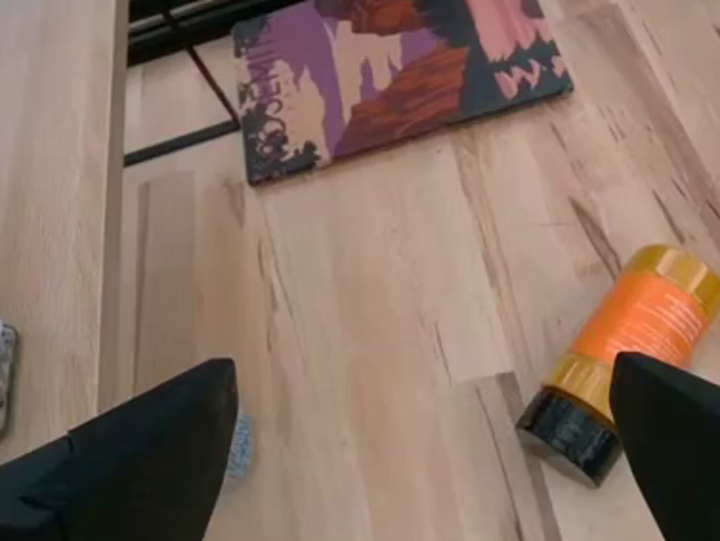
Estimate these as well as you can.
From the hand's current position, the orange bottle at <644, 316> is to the right.
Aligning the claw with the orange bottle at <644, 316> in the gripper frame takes 4 inches to the right and 2 inches down.
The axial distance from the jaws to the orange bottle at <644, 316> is 6 inches.
